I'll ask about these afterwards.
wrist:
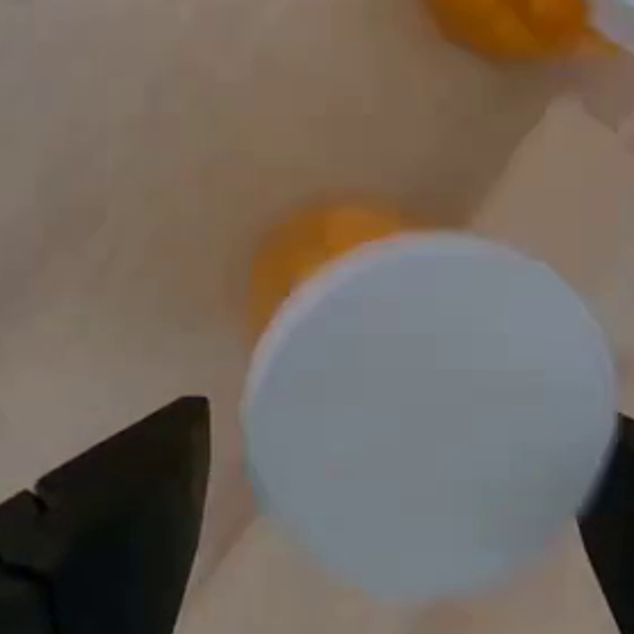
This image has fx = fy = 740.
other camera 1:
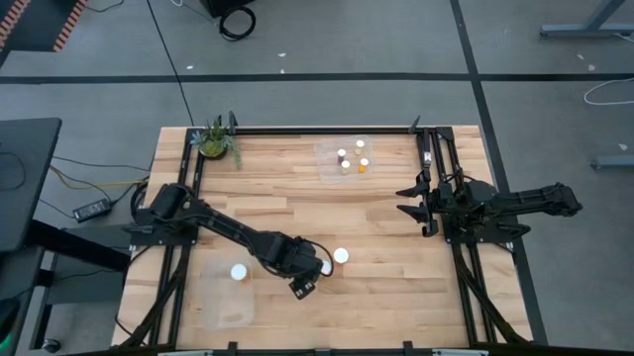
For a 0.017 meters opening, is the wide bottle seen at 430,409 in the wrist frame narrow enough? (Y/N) N.
